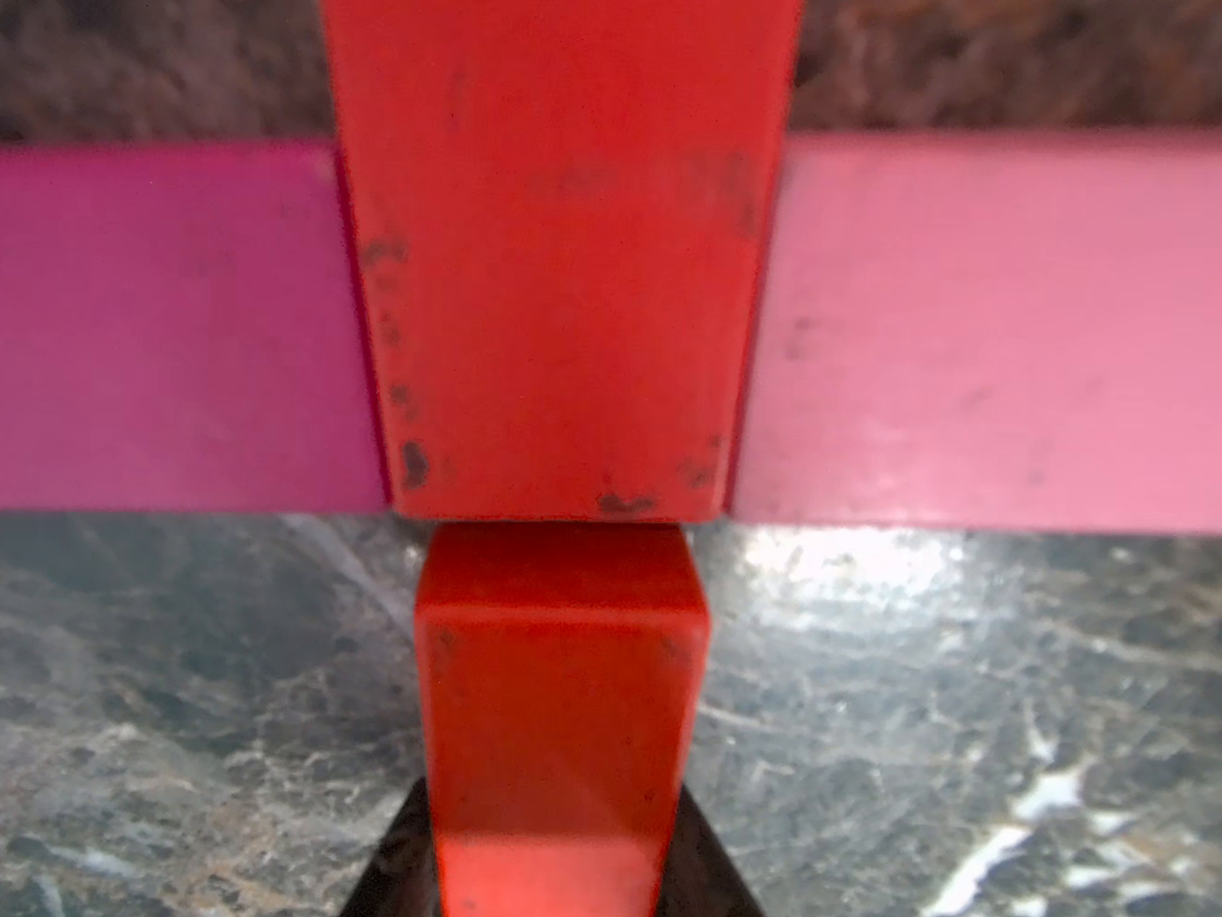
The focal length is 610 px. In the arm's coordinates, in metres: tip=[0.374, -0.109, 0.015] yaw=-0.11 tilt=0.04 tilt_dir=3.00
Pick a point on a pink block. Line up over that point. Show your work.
Pink block: pixel (1117, 332)
Going straight down, the gripper lands at: (544, 806)
Offset right in the image ≈ 0.043 m
Offset up in the image ≈ 0.075 m
Image right, in the arm's axes = (cos(yaw), sin(yaw)) = (cos(-0.11), sin(-0.11)) = (0.994, -0.110)
Image up, in the arm's axes = (-sin(yaw), cos(yaw)) = (0.110, 0.994)
Move = offset right × image right + offset up × image up = 0.043 × (0.994, -0.110) + 0.075 × (0.110, 0.994) = (0.051, 0.070) m
Target = tip + move = (0.374, -0.109) + (0.051, 0.070) = (0.425, -0.039) m
Length of the move = √(0.051² + 0.070²) = 0.087 m
Lined up already (within 0.02 m)? 0.087 ≥ 0.02, so no
